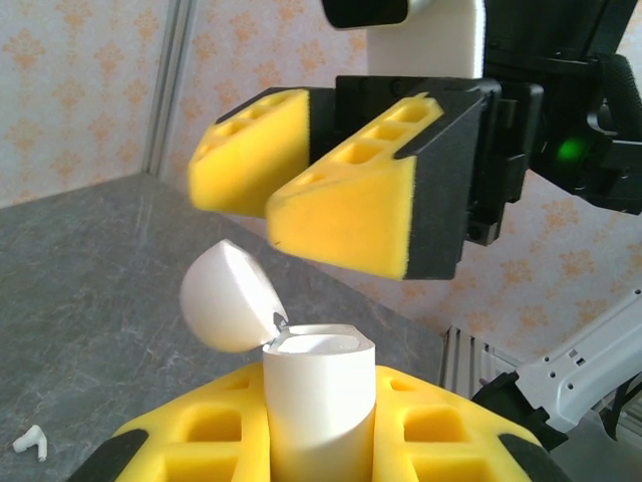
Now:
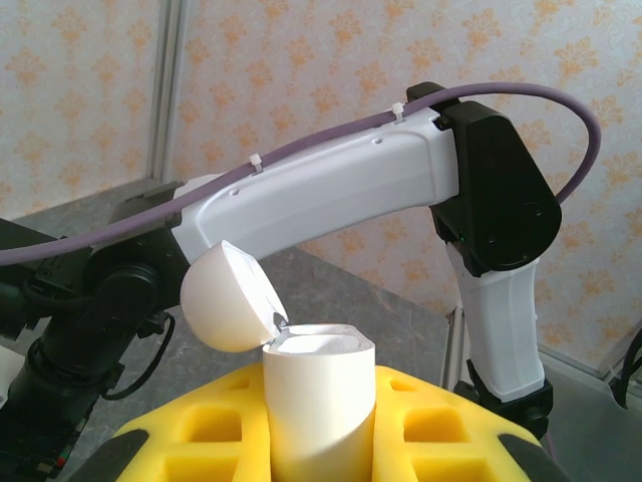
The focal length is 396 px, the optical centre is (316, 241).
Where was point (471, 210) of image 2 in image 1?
moved
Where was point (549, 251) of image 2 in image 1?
[548, 275]
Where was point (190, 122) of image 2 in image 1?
[191, 118]
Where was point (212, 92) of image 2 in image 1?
[217, 90]
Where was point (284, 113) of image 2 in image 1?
hidden
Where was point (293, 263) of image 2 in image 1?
[289, 272]
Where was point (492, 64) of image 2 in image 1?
hidden
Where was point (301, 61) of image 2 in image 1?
[312, 66]
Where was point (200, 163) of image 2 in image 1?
hidden
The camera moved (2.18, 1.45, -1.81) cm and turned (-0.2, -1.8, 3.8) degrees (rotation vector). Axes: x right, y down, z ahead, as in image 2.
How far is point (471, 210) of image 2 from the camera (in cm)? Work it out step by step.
Same point in image 1: it moved, so can't triangulate
Depth ≈ 24.4 cm
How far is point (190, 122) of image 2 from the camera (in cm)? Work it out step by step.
Same point in image 1: (191, 118)
Lens distortion: small
Without the rotation = (191, 118) rotated by (0.2, 1.8, -3.8) degrees = (197, 126)
Disparity in x = 197 - 190 = 7 px, too small to triangulate
Depth ≈ 84.9 cm
